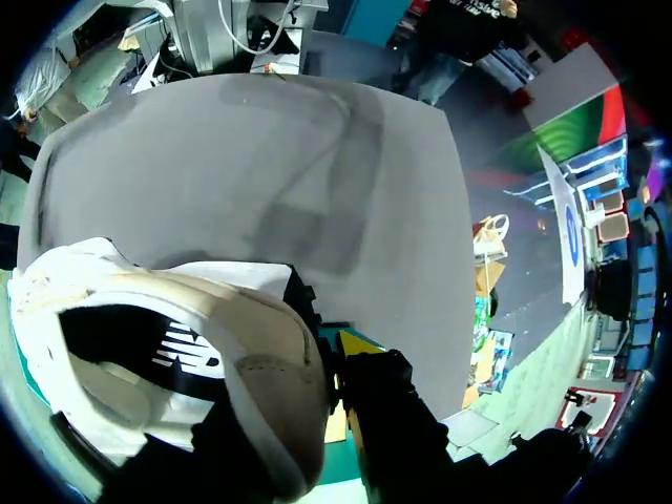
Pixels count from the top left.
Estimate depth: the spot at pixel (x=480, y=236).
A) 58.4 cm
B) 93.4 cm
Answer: B
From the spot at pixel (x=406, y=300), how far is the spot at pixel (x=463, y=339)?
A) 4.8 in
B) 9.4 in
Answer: B
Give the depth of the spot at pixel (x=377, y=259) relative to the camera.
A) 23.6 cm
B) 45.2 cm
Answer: B
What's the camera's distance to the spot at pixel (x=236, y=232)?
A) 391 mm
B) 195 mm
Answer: A
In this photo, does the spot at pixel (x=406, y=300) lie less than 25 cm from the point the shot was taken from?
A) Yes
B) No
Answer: B
